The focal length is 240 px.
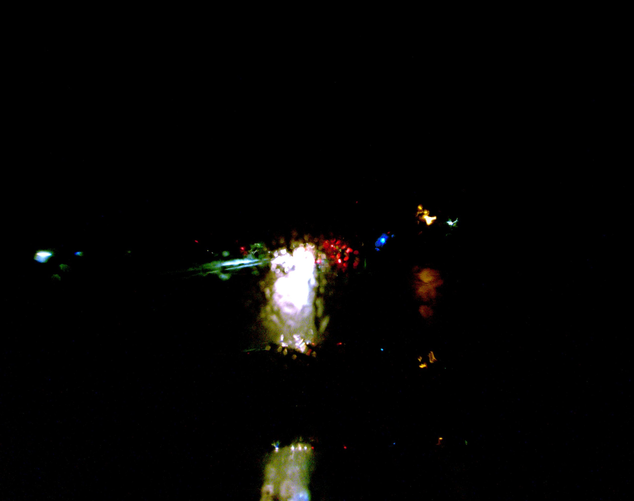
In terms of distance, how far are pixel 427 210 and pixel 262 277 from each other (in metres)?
15.7

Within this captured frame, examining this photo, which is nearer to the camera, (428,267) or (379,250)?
(428,267)

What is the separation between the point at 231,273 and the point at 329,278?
23.9ft

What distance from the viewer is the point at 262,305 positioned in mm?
6671

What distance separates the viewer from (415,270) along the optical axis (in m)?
17.1

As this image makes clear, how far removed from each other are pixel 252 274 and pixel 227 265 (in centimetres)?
663

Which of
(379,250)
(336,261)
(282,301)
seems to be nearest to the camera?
(282,301)

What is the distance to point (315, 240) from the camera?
12496 mm

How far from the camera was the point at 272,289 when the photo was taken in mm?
9430

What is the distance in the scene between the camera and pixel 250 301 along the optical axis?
7.16 m

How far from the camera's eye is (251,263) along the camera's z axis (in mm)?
26770

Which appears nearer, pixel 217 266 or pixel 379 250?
pixel 217 266

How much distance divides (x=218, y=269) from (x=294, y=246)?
661cm

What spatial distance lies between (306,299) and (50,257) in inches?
1807

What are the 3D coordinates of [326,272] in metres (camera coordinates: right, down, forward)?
(0.29, 1.19, 12.43)

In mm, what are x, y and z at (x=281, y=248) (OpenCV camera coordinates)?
(-3550, -28, 21026)

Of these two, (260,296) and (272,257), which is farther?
(272,257)

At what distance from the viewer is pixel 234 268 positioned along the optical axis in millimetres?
21248

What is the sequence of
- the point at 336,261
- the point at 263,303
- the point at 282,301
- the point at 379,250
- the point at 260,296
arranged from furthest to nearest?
the point at 379,250
the point at 336,261
the point at 260,296
the point at 282,301
the point at 263,303

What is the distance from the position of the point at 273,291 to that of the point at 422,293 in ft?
17.2

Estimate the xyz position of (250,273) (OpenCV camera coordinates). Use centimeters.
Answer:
(-479, 166, 1609)

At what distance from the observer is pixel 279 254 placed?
70.3 feet

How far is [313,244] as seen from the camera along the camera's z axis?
40.9 feet
